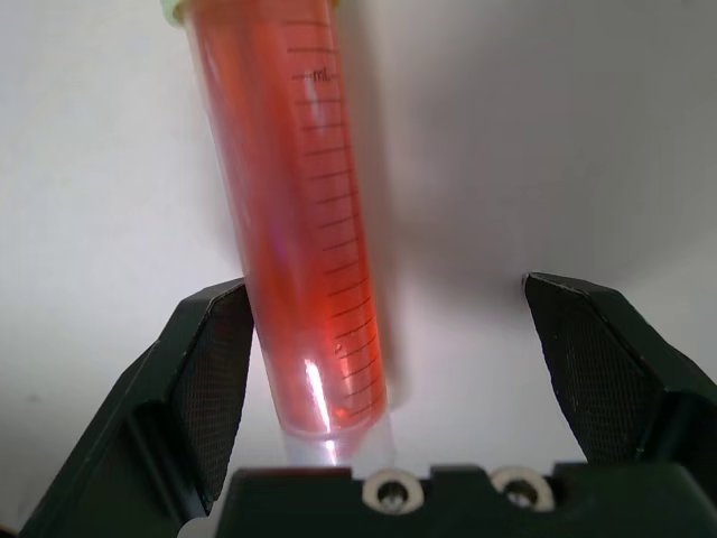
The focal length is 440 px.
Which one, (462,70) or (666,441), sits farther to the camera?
(462,70)

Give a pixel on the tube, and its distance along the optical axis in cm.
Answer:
(297,214), 7.9 cm

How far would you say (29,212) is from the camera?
111mm

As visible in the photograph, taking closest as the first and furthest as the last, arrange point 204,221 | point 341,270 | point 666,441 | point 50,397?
point 666,441 → point 341,270 → point 204,221 → point 50,397

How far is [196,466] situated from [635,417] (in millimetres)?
67

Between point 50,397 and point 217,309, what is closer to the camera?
point 217,309

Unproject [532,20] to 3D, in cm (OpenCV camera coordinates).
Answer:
(3.4, -4.7, 8.4)

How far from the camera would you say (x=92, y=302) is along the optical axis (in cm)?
11.9

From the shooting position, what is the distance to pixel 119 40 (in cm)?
9.4

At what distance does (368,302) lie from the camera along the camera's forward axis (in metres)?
0.09

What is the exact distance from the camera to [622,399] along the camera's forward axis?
0.07 meters

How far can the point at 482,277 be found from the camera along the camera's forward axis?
0.10 metres

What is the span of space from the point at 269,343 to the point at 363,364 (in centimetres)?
2.1

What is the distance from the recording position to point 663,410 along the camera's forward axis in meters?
0.06

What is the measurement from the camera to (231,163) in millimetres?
79

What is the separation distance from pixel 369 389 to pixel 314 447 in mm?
19

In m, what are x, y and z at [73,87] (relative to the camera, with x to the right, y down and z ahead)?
(-0.063, -0.040, 0.099)
